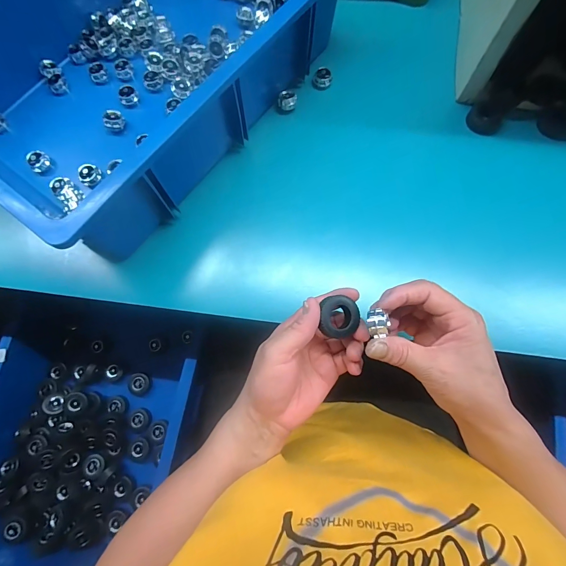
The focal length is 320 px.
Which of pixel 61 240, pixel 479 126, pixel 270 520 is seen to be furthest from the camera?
pixel 479 126

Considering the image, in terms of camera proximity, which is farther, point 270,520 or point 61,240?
point 61,240

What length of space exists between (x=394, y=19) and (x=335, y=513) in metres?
0.605

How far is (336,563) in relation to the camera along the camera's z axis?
0.175 meters

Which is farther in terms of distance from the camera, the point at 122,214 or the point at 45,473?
the point at 45,473

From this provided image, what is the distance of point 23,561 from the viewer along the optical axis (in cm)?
47.4

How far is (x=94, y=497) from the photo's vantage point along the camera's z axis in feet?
1.709

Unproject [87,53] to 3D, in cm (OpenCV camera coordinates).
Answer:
(-26.9, -31.5, 44.4)

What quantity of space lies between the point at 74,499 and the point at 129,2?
2.497 ft

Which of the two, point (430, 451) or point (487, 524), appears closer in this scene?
point (487, 524)

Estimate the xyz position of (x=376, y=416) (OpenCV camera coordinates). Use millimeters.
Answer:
(111, 159, 384)

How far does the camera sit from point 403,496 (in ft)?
0.723

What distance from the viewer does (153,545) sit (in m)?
0.258

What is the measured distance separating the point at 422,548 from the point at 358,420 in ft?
0.622

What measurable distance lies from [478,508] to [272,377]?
16.2cm

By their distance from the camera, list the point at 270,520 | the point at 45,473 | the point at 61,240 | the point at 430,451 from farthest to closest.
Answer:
the point at 45,473 → the point at 430,451 → the point at 61,240 → the point at 270,520

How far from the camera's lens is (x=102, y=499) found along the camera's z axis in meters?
0.522

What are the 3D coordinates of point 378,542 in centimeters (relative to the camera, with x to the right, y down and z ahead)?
(5.5, 14.9, 18.5)

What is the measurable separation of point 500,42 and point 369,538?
0.484 metres

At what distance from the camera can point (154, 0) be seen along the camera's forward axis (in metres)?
0.476

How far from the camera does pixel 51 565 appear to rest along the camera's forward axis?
0.478m

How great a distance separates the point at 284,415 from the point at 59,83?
504mm

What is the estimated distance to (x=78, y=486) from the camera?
519 millimetres
